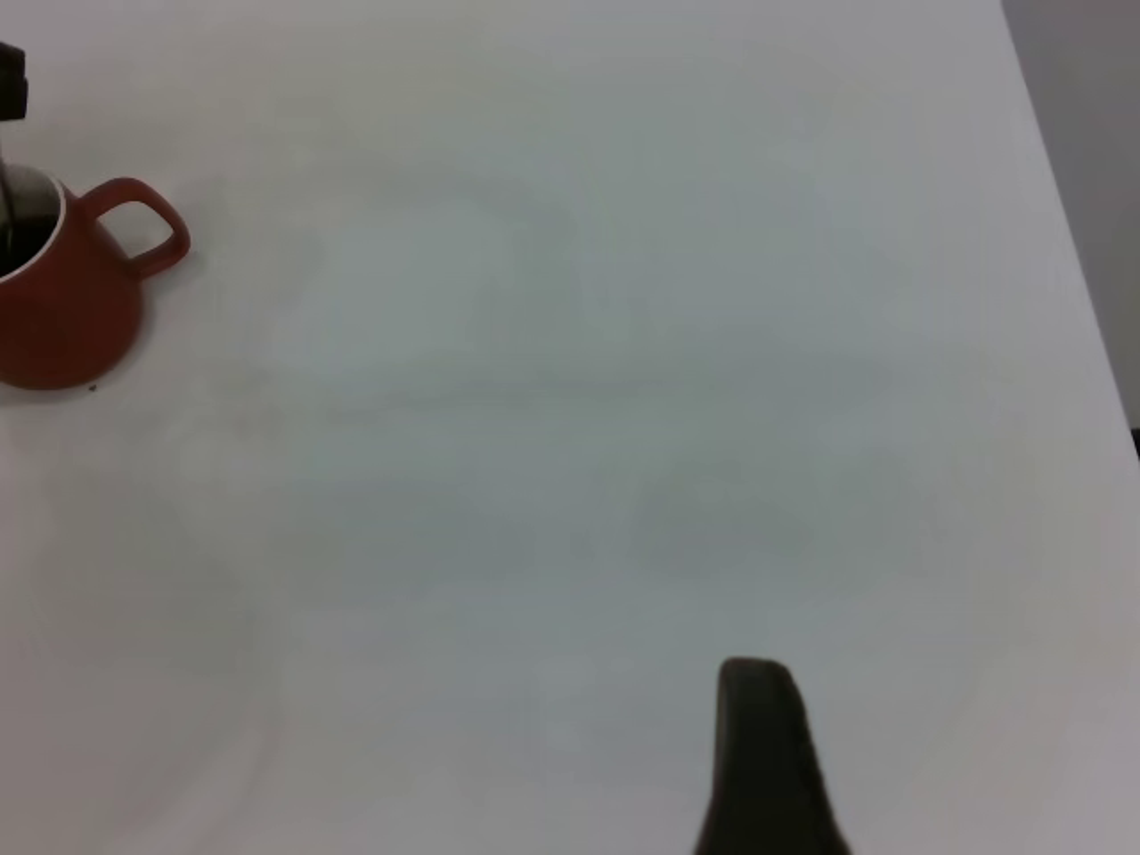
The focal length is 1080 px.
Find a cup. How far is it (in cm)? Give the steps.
Position in the image: (72, 314)
Edges: (95, 187), (95, 380)
Size in the image = 380 − 187 = 193 px
Real size ≈ 9.9 cm
Depth = focal length × real size / size in the image = 1080 × 9.9 / 193 = 55.4 cm
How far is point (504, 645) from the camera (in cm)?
49.7
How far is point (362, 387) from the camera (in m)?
0.568
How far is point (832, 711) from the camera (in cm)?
47.8
